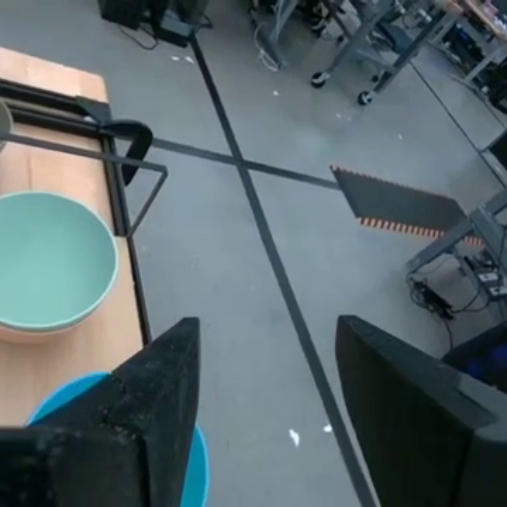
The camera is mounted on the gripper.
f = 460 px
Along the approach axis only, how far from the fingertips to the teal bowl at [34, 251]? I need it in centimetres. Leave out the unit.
35.4
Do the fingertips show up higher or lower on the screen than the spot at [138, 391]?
higher
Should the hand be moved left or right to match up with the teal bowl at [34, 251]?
left
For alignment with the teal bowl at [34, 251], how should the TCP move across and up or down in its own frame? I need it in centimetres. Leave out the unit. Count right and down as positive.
-21.0, 10.8
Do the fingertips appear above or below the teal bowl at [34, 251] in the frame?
below
